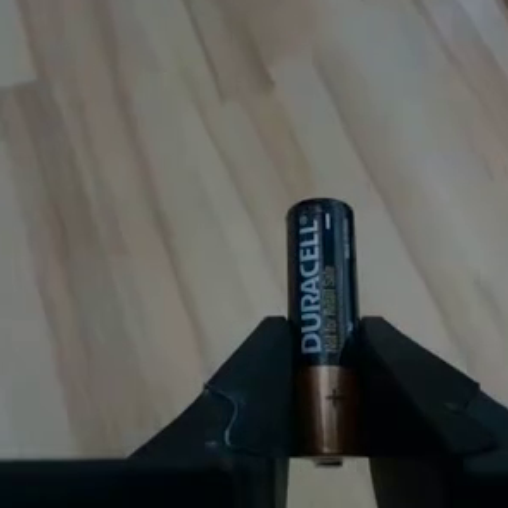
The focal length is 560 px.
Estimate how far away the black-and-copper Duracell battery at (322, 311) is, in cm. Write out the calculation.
True size ≈ 4.8 cm
Opposite edges: (320, 200), (327, 464)
Apparent size = √((327 − 320)² + (464 − 200)²) = 264 px
Distance = focal length × true size ÷ apparent size = 560 × 4.8 ÷ 264 = 10.2 cm
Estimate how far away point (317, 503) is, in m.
0.20
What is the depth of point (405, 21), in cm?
27.7
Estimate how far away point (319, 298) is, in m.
0.10
